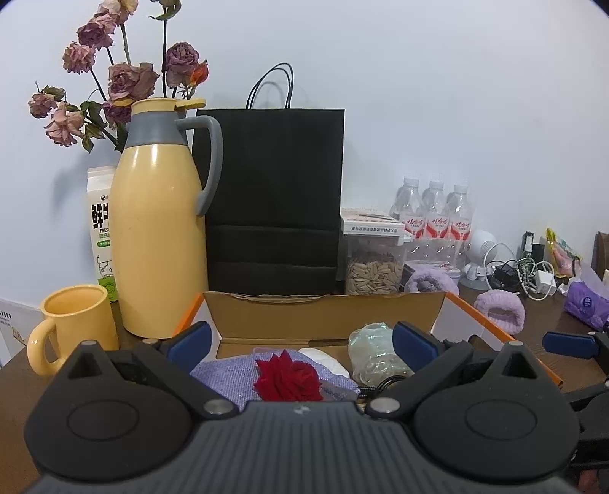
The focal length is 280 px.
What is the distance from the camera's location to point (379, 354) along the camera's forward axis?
0.262 metres

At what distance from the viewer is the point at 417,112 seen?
0.532 meters

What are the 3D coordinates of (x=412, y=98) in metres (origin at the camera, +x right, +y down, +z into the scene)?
(0.239, -0.339, 0.523)

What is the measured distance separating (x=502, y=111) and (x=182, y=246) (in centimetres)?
78.1

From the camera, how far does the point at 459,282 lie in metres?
0.604

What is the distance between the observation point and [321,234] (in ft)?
1.537

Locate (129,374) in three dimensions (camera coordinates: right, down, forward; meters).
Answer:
(-0.061, 0.043, 0.080)

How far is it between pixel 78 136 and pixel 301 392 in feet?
1.607

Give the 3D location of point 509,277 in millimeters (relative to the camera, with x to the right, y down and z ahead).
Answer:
(502, 59, 558)

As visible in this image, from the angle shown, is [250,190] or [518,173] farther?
[518,173]

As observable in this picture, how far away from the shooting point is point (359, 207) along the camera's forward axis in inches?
23.00

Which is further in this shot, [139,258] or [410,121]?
[410,121]

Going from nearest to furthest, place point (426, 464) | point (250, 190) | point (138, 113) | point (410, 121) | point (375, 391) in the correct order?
point (426, 464)
point (375, 391)
point (138, 113)
point (250, 190)
point (410, 121)

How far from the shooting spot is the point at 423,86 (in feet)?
1.689

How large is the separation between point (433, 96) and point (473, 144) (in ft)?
0.494

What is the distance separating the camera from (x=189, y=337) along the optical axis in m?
0.114

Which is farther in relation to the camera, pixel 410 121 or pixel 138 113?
pixel 410 121

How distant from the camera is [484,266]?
0.523 meters

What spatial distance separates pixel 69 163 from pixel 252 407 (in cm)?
77.1

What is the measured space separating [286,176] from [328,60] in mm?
292

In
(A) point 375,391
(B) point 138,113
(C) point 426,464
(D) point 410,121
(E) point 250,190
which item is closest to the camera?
(C) point 426,464

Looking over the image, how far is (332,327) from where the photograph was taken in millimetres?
356

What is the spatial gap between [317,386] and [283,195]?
1.074 feet
